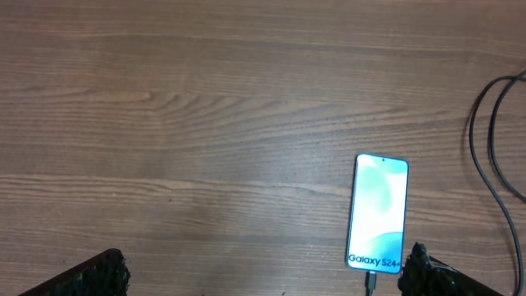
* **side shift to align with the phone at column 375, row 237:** Right by 14 centimeters
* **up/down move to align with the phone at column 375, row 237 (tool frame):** Down by 19 centimeters
